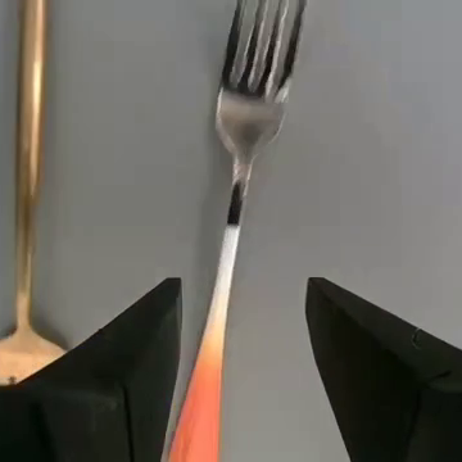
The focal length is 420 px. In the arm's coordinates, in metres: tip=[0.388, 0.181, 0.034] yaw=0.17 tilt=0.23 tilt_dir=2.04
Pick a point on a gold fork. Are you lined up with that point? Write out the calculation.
Gold fork: at (27, 194)
Spot straight below the gripper: (255, 271)
Offset right in the picture ≈ -0.074 m
Offset up in the picture ≈ 0.026 m
Picture right, in the arm's axes = (cos(yaw), sin(yaw)) = (cos(0.17), sin(0.17)) = (0.986, 0.169)
Picture up, in the arm's axes = (-sin(yaw), cos(yaw)) = (-0.169, 0.986)
Move = offset right * picture right + offset up * picture up = -0.074 * (0.986, 0.169) + 0.026 * (-0.169, 0.986) = (-0.077, 0.013) m
Target = tip + move = (0.388, 0.181) + (-0.077, 0.013) = (0.311, 0.194) m
Distance to move = sqrt((-0.077)^2 + 0.013^2) = 0.078 m
Lined up (within 0.02 m)? 0.078 >= 0.02, so no
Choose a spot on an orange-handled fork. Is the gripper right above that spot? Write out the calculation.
Orange-handled fork: at (230, 232)
Spot straight below the gripper: (255, 271)
Offset right in the picture ≈ -0.009 m
Offset up in the picture ≈ 0.014 m
Picture right, in the arm's axes = (cos(yaw), sin(yaw)) = (cos(0.17), sin(0.17)) = (0.986, 0.169)
Picture up, in the arm's axes = (-sin(yaw), cos(yaw)) = (-0.169, 0.986)
Move = offset right * picture right + offset up * picture up = -0.009 * (0.986, 0.169) + 0.014 * (-0.169, 0.986) = (-0.011, 0.012) m
Target = tip + move = (0.388, 0.181) + (-0.011, 0.012) = (0.377, 0.193) m
Distance to move = sqrt((-0.011)^2 + 0.012^2) = 0.016 m
Lined up (within 0.02 m)? 0.016 < 0.02, so yes
